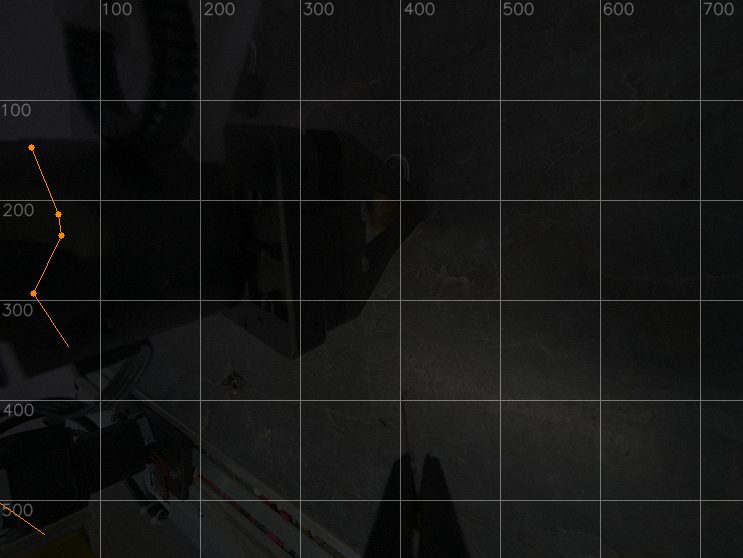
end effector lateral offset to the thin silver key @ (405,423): Left by 0.1 in.
